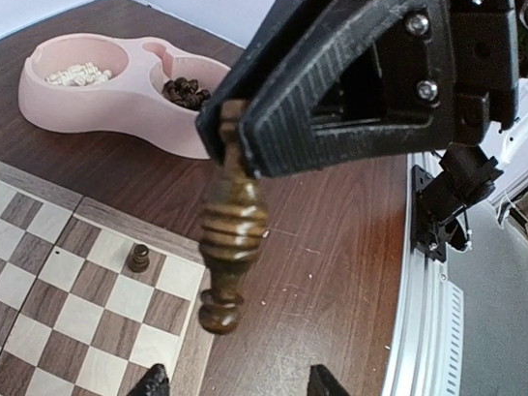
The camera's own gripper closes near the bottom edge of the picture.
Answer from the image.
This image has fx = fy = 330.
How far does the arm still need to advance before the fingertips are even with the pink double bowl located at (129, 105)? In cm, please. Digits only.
28.5

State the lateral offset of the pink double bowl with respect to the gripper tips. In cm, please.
left by 12.1

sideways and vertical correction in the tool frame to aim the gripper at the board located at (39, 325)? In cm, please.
left by 14.2, down by 6.7

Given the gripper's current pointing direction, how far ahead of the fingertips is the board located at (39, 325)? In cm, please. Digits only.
7.9

